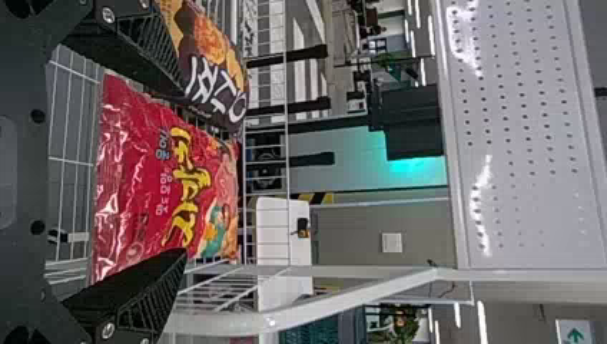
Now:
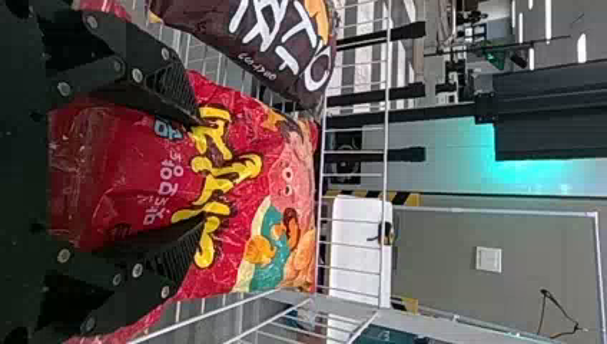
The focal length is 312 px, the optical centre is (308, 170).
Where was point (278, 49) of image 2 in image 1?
[212, 100]
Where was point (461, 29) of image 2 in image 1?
[365, 42]
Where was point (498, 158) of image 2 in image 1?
[389, 159]
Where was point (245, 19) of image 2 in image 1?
[193, 88]
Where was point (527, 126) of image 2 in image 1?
[406, 133]
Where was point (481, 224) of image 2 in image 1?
[384, 214]
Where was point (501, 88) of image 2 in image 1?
[387, 102]
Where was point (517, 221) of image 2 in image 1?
[410, 209]
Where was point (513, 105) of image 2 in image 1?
[394, 116]
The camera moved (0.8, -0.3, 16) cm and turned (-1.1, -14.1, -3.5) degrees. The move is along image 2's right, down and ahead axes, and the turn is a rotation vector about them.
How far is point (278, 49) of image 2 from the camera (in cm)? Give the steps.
Match in image 1: (212, 100)
Lens distortion: small
Without the rotation = (212, 100) rotated by (1.1, 14.1, 3.5) degrees = (296, 93)
Disparity in y = 93 - 49 = 44 px
Pixels from centre = 93 - 170 = -77 px
Depth = (focal length * move down - pixels from centre * move ahead) / disparity = (312 * (-0.3) - (-77) * 16) / 44 = (-93.6 - (-1232)) / 44 = 1138.4 / 44 = 25.9 cm
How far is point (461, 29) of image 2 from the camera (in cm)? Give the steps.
Match in image 1: (365, 42)
Lens distortion: small
Without the rotation = (365, 42) rotated by (1.1, 14.1, 3.5) degrees = (460, 30)
Disparity in x = 460 - 461 = -1 px, too small to triangulate
Estimated depth: about 771.6 cm
